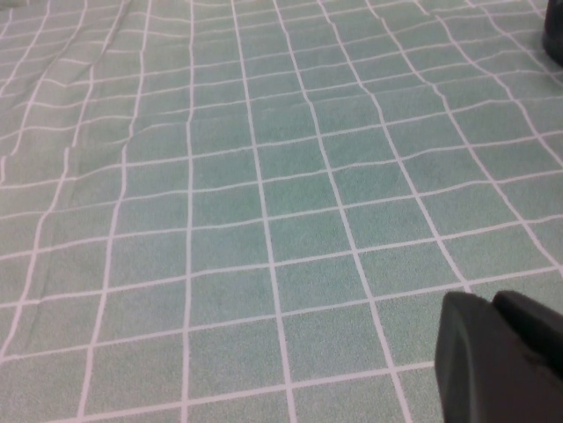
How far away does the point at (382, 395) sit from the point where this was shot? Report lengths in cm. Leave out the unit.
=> 23.2
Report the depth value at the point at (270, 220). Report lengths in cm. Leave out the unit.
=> 32.0
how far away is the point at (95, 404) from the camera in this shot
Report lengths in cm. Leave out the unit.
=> 24.5
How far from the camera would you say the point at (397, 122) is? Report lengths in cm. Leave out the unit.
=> 37.9
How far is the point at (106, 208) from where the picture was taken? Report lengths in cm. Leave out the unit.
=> 34.7
